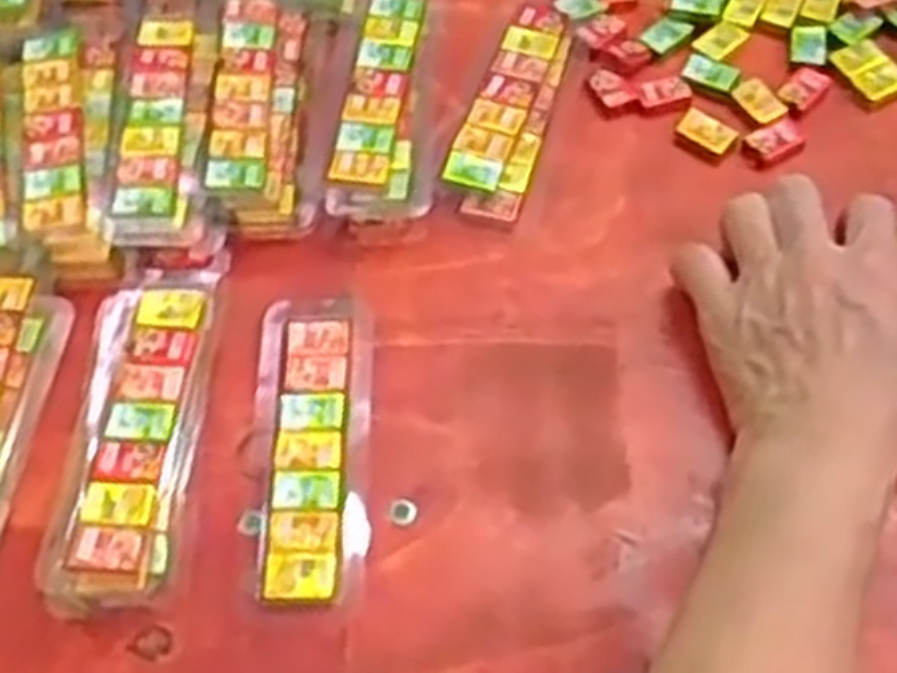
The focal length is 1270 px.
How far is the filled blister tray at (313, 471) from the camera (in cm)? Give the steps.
Edges: (315, 301), (311, 605)
True span ≈ 12.2 cm
Span in pixels = √((315 − 311)² + (605 − 301)²) = 304 px
Depth = focal length × true span ÷ span in pixels = 1270 × 12.2 ÷ 304 = 51.0 cm
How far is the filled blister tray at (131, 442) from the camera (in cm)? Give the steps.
Edges: (179, 273), (95, 608)
True span ≈ 13.7 cm
Span in pixels = √((179 − 95)² + (608 − 273)²) = 345 px
Depth = focal length × true span ÷ span in pixels = 1270 × 13.7 ÷ 345 = 50.4 cm
